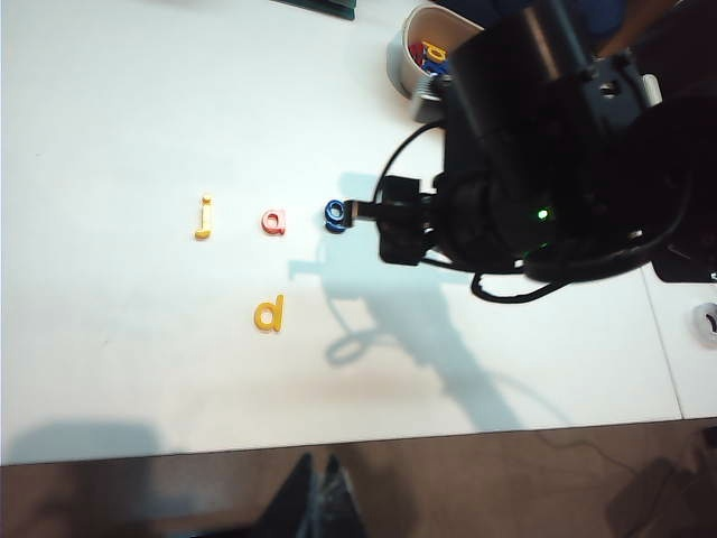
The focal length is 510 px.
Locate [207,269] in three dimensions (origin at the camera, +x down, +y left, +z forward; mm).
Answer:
(-1, 136, 433)

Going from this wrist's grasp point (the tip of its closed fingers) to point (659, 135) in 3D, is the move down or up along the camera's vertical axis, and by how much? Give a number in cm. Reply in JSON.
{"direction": "up", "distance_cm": 8.4}

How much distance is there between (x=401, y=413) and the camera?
445 millimetres

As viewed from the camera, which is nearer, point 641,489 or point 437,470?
point 437,470

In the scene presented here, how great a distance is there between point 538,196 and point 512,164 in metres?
0.019

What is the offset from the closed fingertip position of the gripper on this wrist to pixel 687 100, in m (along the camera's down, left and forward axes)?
(-0.095, -0.116, 0.076)

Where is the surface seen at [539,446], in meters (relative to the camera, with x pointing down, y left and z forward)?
(0.380, -0.369, 1.102)

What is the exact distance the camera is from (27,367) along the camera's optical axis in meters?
0.364

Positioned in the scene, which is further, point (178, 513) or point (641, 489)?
point (641, 489)

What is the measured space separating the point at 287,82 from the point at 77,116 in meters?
0.200

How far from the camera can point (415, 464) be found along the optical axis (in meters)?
1.022

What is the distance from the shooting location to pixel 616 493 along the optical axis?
3.797ft

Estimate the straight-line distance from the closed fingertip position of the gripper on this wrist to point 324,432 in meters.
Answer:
0.337

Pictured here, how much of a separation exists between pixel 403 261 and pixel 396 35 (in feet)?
1.279

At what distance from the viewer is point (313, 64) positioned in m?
0.554

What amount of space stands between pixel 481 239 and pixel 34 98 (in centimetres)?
40.2

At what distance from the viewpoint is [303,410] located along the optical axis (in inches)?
16.44

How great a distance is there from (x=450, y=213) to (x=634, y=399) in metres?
0.370

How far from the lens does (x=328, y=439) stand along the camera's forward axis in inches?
16.40

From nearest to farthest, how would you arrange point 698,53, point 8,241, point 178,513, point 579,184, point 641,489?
1. point 579,184
2. point 8,241
3. point 698,53
4. point 178,513
5. point 641,489

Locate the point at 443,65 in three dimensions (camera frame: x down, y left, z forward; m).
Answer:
(-0.244, -0.090, 0.609)

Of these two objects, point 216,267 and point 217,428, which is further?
point 216,267

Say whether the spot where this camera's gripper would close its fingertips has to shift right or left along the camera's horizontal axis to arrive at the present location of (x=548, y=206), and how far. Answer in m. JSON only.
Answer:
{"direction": "right", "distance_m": 0.090}

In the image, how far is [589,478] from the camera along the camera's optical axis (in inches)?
45.22

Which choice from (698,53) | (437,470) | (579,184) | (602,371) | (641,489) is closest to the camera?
(579,184)

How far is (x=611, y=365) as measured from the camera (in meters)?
0.546

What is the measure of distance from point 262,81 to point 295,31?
0.273 ft
